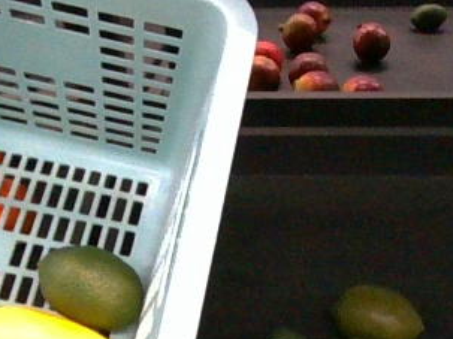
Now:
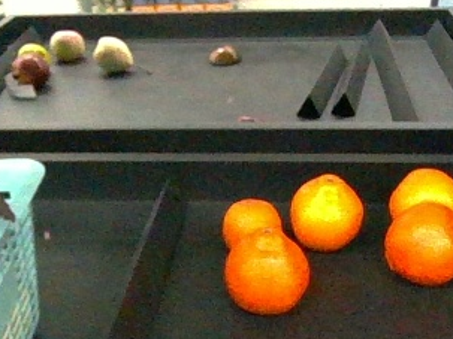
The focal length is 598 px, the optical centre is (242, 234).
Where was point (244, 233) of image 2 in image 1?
hidden
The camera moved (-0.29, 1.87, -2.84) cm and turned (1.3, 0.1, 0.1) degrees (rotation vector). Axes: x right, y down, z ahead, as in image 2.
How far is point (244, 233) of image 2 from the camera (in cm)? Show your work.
In image 1: hidden, so can't triangulate
Depth by eye ≈ 75.9 cm
